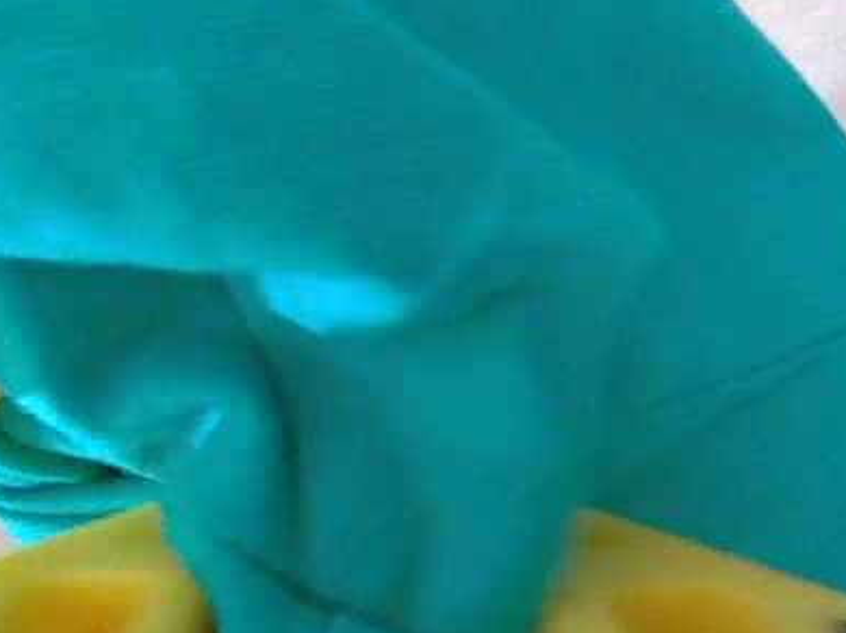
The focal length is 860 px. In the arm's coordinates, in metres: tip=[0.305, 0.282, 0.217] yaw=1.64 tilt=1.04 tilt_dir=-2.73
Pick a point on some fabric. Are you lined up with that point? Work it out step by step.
Fabric: pixel (391, 356)
Going straight down, the gripper lands at: (376, 527)
Offset right in the picture: about 0.019 m
Offset up in the picture: about 0.008 m
Picture right, in the arm's axes = (cos(yaw), sin(yaw)) = (cos(1.64), sin(1.64)) = (-0.069, 0.998)
Picture up, in the arm's axes = (-sin(yaw), cos(yaw)) = (-0.998, -0.069)
Move = offset right * picture right + offset up * picture up = 0.019 * (-0.069, 0.998) + 0.008 * (-0.998, -0.069) = (-0.009, 0.018) m
Target = tip + move = (0.305, 0.282) + (-0.009, 0.018) = (0.296, 0.300) m
Length of the move = sqrt((-0.009)^2 + 0.018^2) = 0.02012 m
Lined up (within 0.02 m)? 0.02012 >= 0.02, so no
